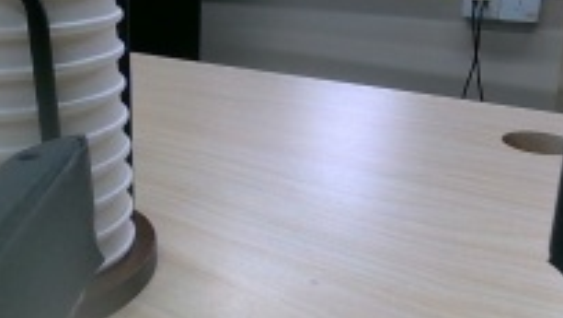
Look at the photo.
Q: Could you figure out which of the spot at (x=542, y=40) and the spot at (x=340, y=313) is farther away?
A: Of the two, the spot at (x=542, y=40) and the spot at (x=340, y=313), the farther is the spot at (x=542, y=40).
Q: Tell me the distance from the camera to the spot at (x=293, y=241). No need to be exact.
A: From the lens, the spot at (x=293, y=241) is about 0.3 metres away.
Q: Find the distance between the spot at (x=520, y=98) and the camera. No need to be exact.
A: The camera sees the spot at (x=520, y=98) at a depth of 1.4 metres.
Q: Would the spot at (x=440, y=15) be farther from the viewpoint than the spot at (x=357, y=305)? True or false?
A: true
Q: Has the spot at (x=434, y=37) got more than 0.6 metres of space between it and the camera? True or false?
A: true
Q: Work out how far the spot at (x=440, y=15) is from the spot at (x=520, y=98). No need to be exact.
A: The spot at (x=520, y=98) lies at a distance from the spot at (x=440, y=15) of about 0.3 metres.
Q: need distance the spot at (x=434, y=37) to the spot at (x=293, y=241)
No need to be exact.
A: The spot at (x=293, y=241) lies at a distance from the spot at (x=434, y=37) of about 1.3 metres.
